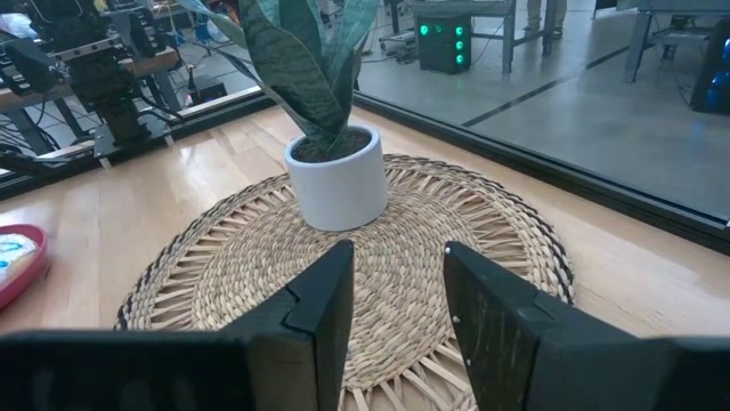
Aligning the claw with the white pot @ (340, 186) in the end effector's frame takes 0.03 metres to the left and 0.05 metres down.
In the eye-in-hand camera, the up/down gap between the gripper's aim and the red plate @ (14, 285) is 0.15 metres down.
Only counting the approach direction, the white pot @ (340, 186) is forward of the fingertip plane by 0.23 metres.
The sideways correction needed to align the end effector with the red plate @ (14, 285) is 0.35 metres to the left.
